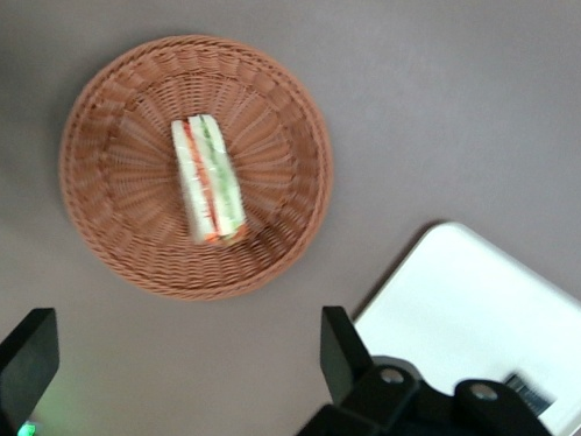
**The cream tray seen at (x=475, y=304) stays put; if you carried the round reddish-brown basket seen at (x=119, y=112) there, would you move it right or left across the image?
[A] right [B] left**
A

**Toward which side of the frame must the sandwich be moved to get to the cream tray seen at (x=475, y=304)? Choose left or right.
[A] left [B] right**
B

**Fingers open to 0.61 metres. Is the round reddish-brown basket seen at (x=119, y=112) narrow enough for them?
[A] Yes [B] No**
A

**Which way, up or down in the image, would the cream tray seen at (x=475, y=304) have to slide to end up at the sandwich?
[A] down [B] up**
B

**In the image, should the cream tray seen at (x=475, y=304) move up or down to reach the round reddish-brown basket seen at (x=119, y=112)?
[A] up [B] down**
A

